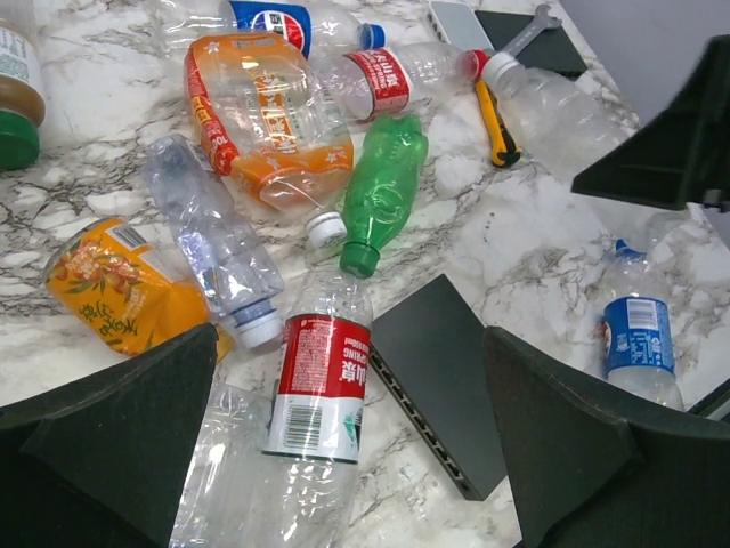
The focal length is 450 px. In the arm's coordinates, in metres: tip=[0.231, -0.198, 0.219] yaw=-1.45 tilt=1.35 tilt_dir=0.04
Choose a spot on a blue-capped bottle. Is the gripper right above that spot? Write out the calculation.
Blue-capped bottle: pixel (640, 351)
Spot straight below the gripper: (266, 417)
Error right in the picture ~ 0.336 m
Error up in the picture ~ 0.076 m
Picture right, in the arm's axes = (cos(yaw), sin(yaw)) = (cos(-1.45), sin(-1.45)) = (0.121, -0.993)
Picture up, in the arm's axes = (-sin(yaw), cos(yaw)) = (0.993, 0.121)
Move = error right * picture right + error up * picture up = 0.336 * (0.121, -0.993) + 0.076 * (0.993, 0.121) = (0.116, -0.324) m
Goal = tip + move = (0.231, -0.198) + (0.116, -0.324) = (0.347, -0.522) m
Distance to move = sqrt(0.116**2 + (-0.324)**2) = 0.344 m
Lined up (within 0.02 m)? 0.344 >= 0.02, so no
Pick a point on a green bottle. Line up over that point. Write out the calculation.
Green bottle: pixel (383, 183)
Spot straight below the gripper: (266, 417)
Error right in the picture ~ 0.076 m
Error up in the picture ~ 0.193 m
Picture right, in the arm's axes = (cos(yaw), sin(yaw)) = (cos(-1.45), sin(-1.45)) = (0.121, -0.993)
Picture up, in the arm's axes = (-sin(yaw), cos(yaw)) = (0.993, 0.121)
Move = error right * picture right + error up * picture up = 0.076 * (0.121, -0.993) + 0.193 * (0.993, 0.121) = (0.201, -0.052) m
Goal = tip + move = (0.231, -0.198) + (0.201, -0.052) = (0.432, -0.250) m
Distance to move = sqrt(0.201**2 + (-0.052)**2) = 0.208 m
Lined up already (within 0.02 m)? 0.208 >= 0.02, so no
